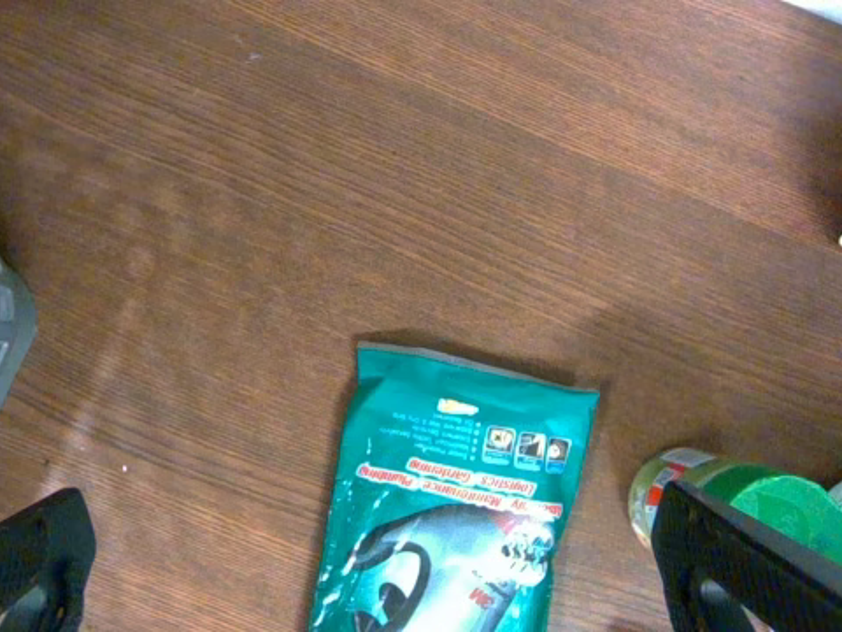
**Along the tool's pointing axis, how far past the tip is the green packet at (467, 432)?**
0.183 m

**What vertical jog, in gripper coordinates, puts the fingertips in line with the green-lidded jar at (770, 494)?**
0.115 m down

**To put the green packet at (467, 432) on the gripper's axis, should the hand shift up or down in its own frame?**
down

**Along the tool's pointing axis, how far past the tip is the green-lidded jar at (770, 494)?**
0.126 m

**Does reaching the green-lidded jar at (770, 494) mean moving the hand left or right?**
right

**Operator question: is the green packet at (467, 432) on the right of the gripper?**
yes

